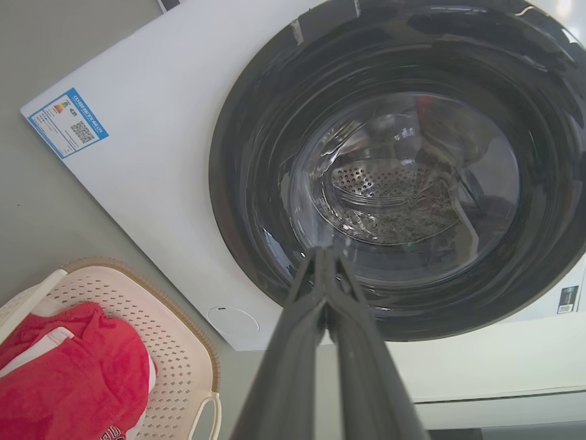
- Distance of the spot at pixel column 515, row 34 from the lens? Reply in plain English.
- 22.3cm, roughly.
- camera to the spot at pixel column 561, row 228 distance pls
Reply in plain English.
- Looks like 31.3cm.
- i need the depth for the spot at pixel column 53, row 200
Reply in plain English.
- I'd estimate 42.7cm.
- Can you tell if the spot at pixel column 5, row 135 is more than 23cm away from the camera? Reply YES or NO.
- YES
